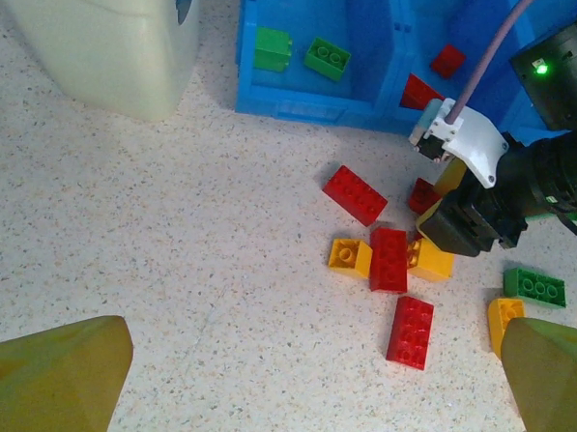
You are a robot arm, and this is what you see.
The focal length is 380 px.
Query: Compute the displacement from the fingertips to the green lego near [325, 59] in the end-effector frame.
Result: right by 1.0 cm, up by 1.8 cm and forward by 40.8 cm
Query: how far left-right is the green brick near [525, 284] relative to the hand
Result: right by 23.6 cm
Query: In the approach direction, what's the distance between the fingertips and the green brick near [525, 284]?
Result: 26.7 cm
